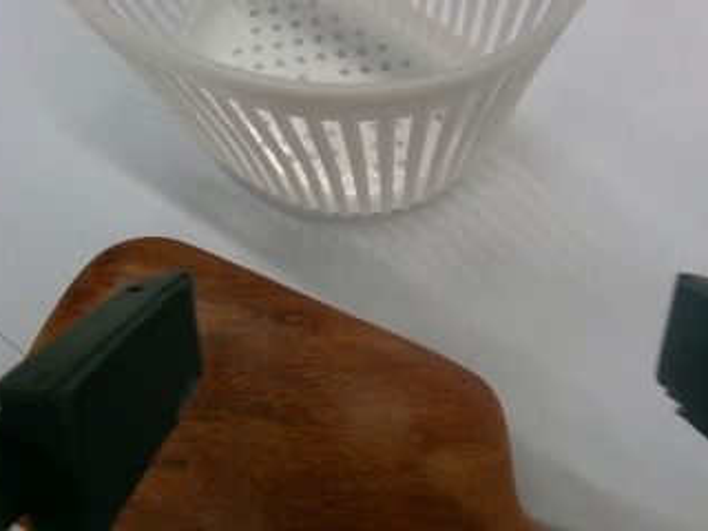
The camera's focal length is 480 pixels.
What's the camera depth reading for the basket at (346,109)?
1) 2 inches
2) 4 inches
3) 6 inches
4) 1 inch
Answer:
2)
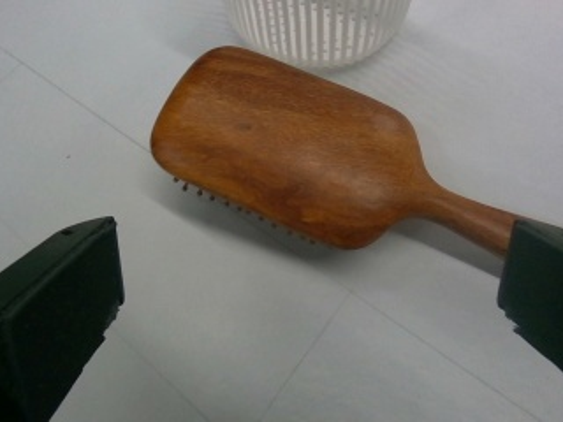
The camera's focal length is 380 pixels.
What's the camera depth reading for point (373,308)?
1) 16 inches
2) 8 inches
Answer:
2)
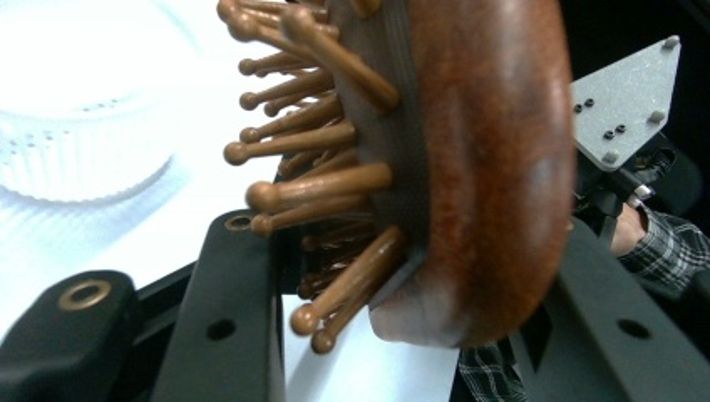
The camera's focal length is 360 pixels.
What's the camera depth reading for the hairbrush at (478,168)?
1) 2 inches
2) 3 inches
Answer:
1)
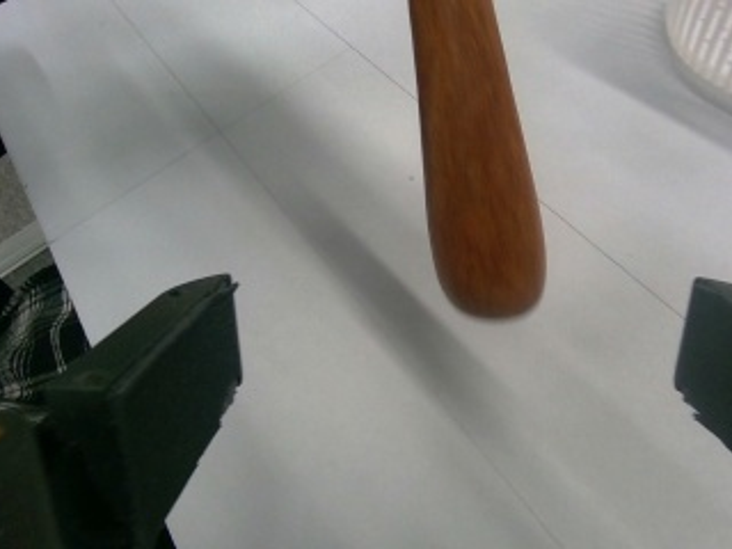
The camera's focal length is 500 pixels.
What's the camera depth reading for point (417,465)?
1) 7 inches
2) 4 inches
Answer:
1)
